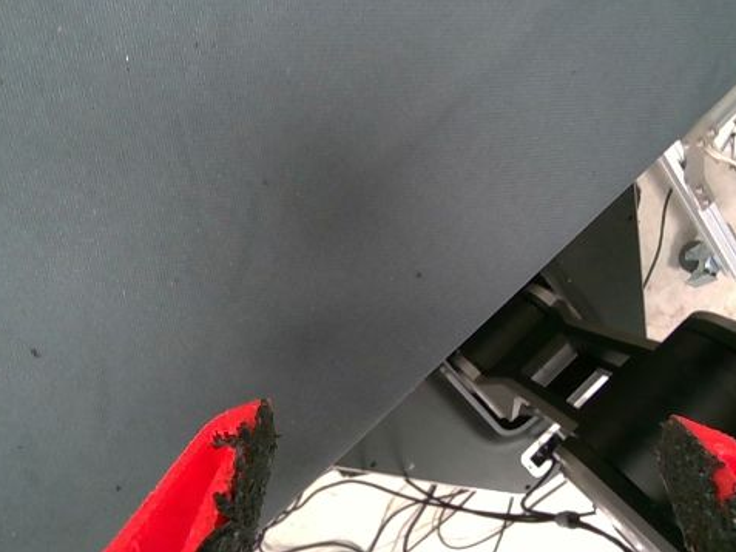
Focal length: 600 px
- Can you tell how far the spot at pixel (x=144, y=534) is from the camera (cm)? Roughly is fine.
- 7 centimeters
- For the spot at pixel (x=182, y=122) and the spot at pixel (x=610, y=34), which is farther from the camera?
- the spot at pixel (x=610, y=34)
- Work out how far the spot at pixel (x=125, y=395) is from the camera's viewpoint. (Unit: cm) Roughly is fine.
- 17 centimeters
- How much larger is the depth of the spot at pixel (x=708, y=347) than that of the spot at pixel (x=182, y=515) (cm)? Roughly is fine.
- 37 centimeters
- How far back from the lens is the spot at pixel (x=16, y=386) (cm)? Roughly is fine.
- 16 centimeters
